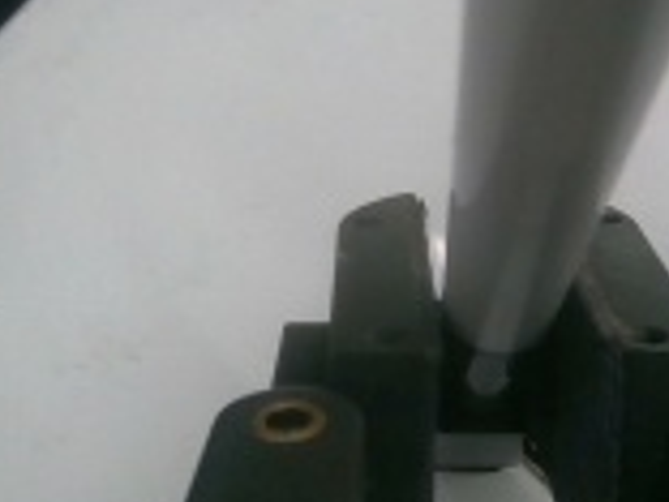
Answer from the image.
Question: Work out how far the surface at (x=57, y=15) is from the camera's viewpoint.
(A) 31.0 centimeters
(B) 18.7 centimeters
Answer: B

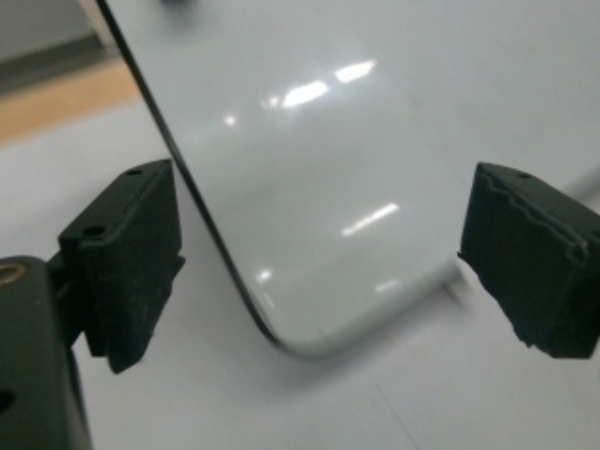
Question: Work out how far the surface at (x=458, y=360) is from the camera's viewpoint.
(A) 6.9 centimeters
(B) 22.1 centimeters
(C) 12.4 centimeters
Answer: B

